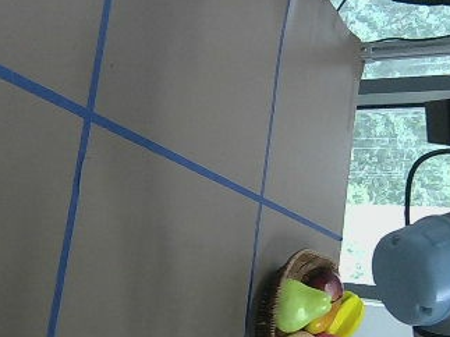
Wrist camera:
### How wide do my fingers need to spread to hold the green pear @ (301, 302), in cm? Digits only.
6.4

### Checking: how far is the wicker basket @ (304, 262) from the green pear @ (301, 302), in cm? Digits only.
11.7

